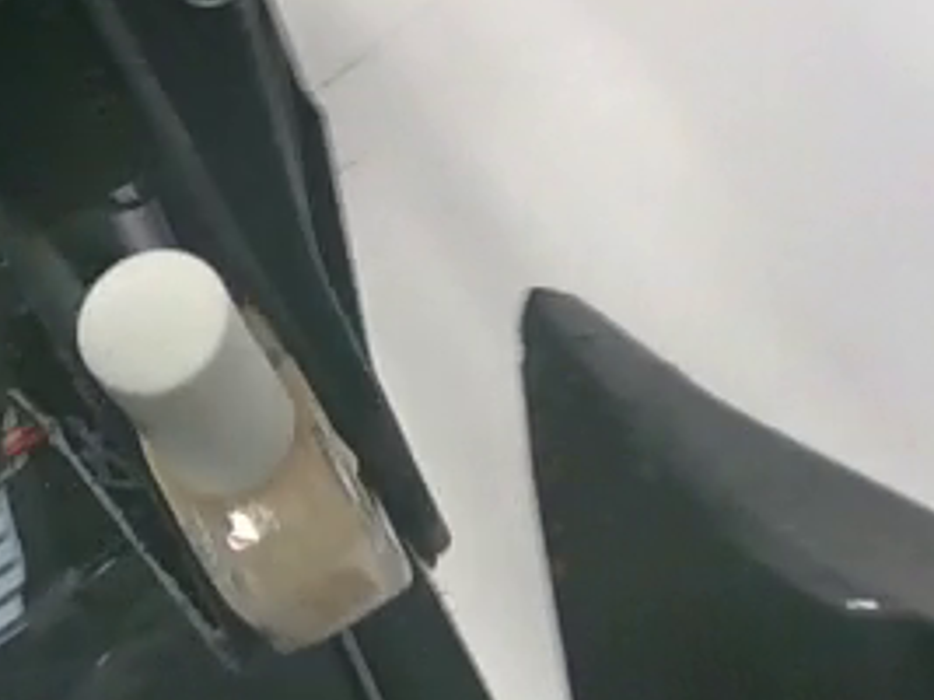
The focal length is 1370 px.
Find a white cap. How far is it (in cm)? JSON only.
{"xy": [169, 341], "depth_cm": 12.8}
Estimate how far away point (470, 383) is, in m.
0.462
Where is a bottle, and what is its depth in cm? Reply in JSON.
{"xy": [285, 523], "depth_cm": 14.3}
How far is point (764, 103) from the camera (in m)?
0.456
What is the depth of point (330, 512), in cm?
14.6
